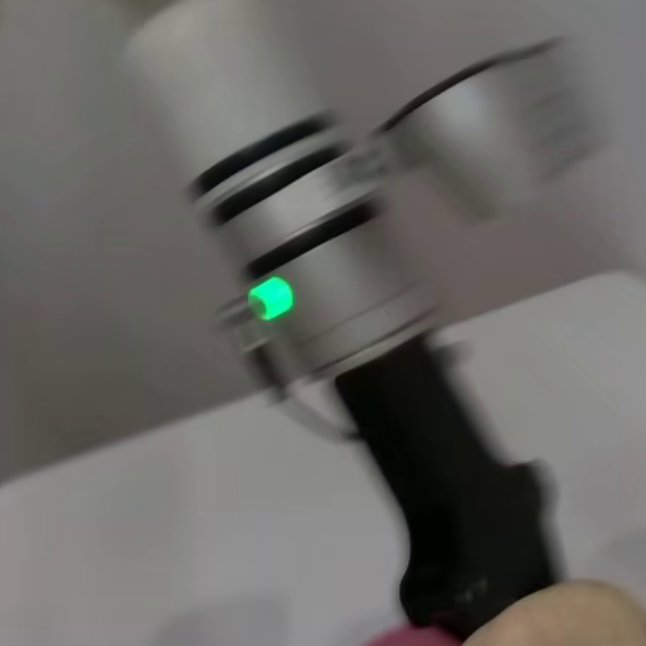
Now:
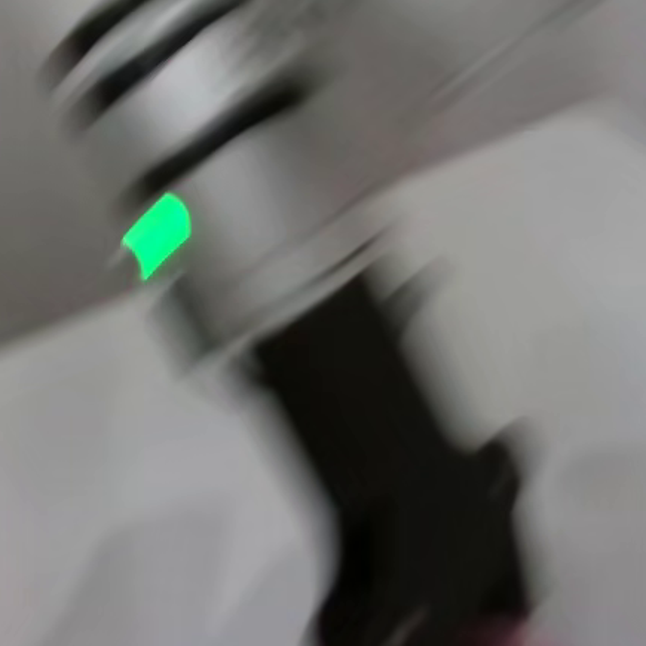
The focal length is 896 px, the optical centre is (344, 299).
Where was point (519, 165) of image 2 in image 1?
[546, 310]
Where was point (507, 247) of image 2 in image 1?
[535, 382]
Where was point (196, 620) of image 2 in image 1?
out of view
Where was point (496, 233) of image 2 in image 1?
[525, 370]
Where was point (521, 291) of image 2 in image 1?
[549, 423]
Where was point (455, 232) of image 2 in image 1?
[485, 367]
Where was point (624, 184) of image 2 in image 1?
out of view
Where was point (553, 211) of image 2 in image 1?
[578, 352]
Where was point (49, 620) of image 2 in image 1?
out of view
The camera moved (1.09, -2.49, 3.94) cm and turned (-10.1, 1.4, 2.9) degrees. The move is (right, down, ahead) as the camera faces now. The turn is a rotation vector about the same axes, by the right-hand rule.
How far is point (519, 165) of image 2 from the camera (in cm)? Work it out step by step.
In image 1: (546, 310)
Lens distortion: small
Without the rotation = (546, 310) rotated by (10.1, -1.4, -2.9) degrees = (522, 141)
Shift in y = 141 − 165 = -24 px
Pixels from centre = 141 − 299 = -158 px
Depth = (focal length × move down − pixels from centre × move ahead) ÷ shift = (896 × (-2.49) − (-158) × 3.94) ÷ (-24) = (-2231.04 − (-622.52)) ÷ (-24) = -1608.52 ÷ (-24) = 67.0 cm
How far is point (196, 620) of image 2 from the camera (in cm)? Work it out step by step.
In image 1: out of view, so can't triangulate
Depth ≈ 43.2 cm
